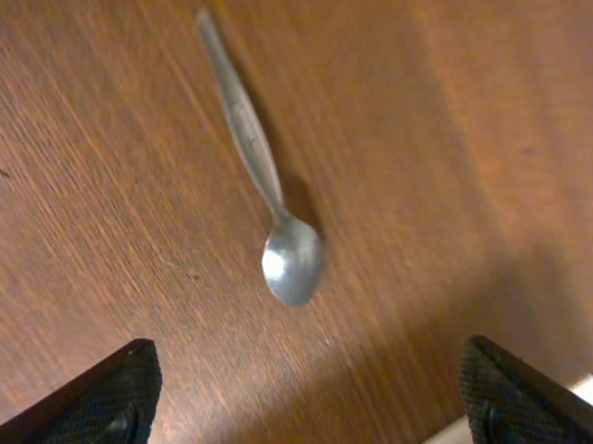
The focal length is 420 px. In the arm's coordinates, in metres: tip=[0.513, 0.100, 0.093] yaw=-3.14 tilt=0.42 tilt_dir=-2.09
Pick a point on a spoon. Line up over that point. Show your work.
Spoon: at (292, 256)
Going straight down, the gripper lands at: (265, 269)
Gap right in the image ≈ 0.012 m
Gap up in the image ≈ 0.005 m
Image right, in the arm's axes = (cos(yaw), sin(yaw)) = (cos(-3.14), sin(-3.14)) = (-1.000, -0.002)
Image up, in the arm's axes = (-sin(yaw), cos(yaw)) = (0.002, -1.000)
Move = gap right × image right + gap up × image up = 0.012 × (-1.000, -0.002) + 0.005 × (0.002, -1.000) = (-0.012, -0.005) m
New position = tip + move = (0.513, 0.100) + (-0.012, -0.005) = (0.501, 0.095) m
Length of the move = √((-0.012)² + (-0.005)²) = 0.013 m
Lined up before moving (within 0.02 m)? 0.013 < 0.02, so yes
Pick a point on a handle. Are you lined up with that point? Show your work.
Handle: at (240, 114)
Going straight down, the gripper lands at: (265, 269)
Gap right in the image ≈ -0.010 m
Gap up in the image ≈ 0.066 m
Image right, in the arm's axes = (cos(yaw), sin(yaw)) = (cos(-3.14), sin(-3.14)) = (-1.000, -0.002)
Image up, in the arm's axes = (-sin(yaw), cos(yaw)) = (0.002, -1.000)
Move = gap right × image right + gap up × image up = -0.010 × (-1.000, -0.002) + 0.066 × (0.002, -1.000) = (0.010, -0.066) m
New position = tip + move = (0.513, 0.100) + (0.010, -0.066) = (0.523, 0.034) m
Length of the move = √(0.010² + (-0.066)²) = 0.067 m
Lined up (within 0.02 m)? 0.067 ≥ 0.02, so no
